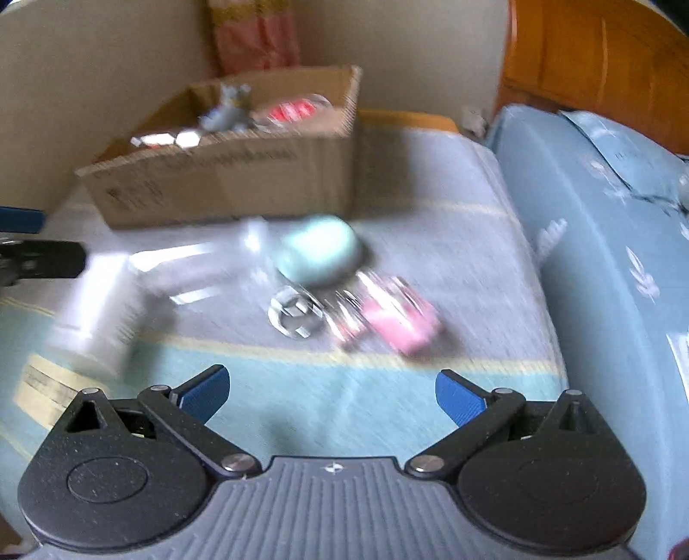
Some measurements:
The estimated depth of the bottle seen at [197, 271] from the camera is 23.0 centimeters.
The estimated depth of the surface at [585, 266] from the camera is 43.5 centimeters.
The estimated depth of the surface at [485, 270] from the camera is 21.8 centimeters.
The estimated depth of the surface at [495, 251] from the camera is 23.0 centimeters.
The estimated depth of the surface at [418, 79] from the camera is 95.1 centimeters.
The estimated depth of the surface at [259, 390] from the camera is 17.3 centimeters.
